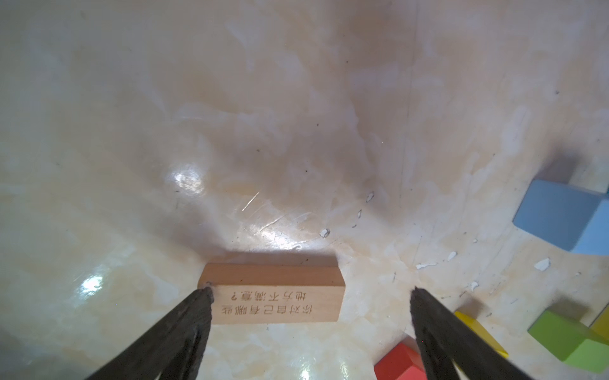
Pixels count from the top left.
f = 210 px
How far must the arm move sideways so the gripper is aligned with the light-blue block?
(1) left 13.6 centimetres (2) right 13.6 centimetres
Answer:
2
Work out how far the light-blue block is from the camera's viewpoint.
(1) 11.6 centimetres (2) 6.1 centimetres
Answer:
1
